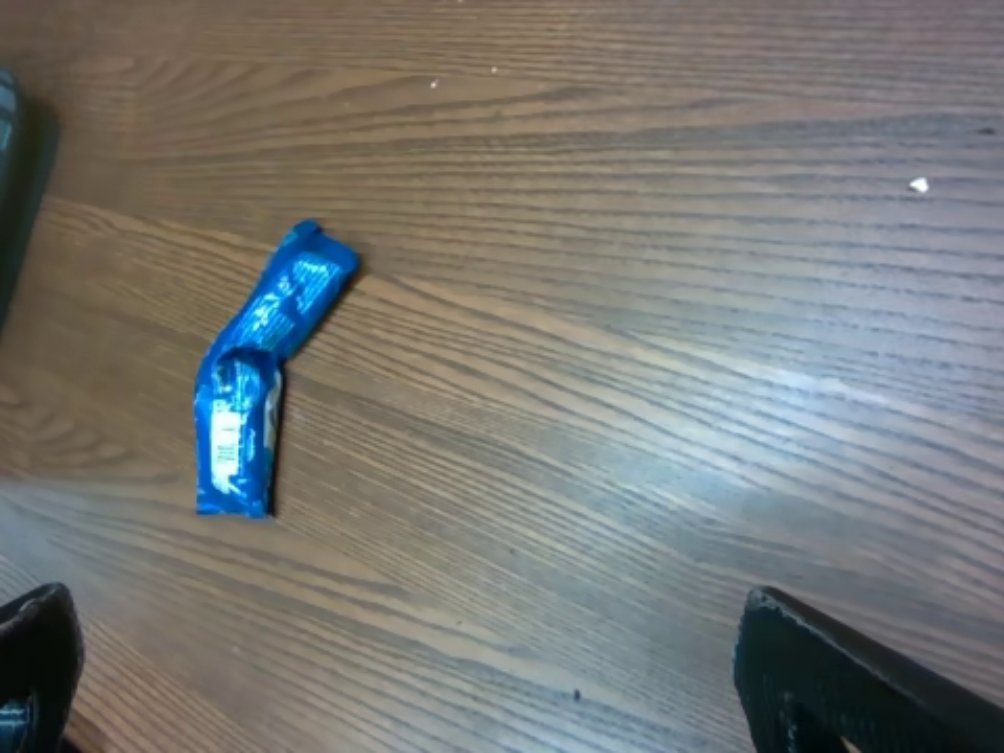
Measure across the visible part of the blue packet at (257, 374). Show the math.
Actual span ≈ 19.3 cm
Opposite edges: (207, 514), (312, 222)
Apparent span = √((312 - 207)² + (514 - 222)²) = 310 px
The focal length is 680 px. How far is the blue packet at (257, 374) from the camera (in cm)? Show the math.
Distance from the camera = focal length · actual span / apparent span = 680 · 19.3 / 310 = 42.3 cm
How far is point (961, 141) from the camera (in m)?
0.277
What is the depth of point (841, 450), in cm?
28.2
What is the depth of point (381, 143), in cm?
41.3
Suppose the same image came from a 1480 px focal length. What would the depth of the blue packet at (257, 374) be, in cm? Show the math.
Distance from the camera = focal length · actual span / apparent span = 1480 · 19.3 / 310 = 92.1 cm
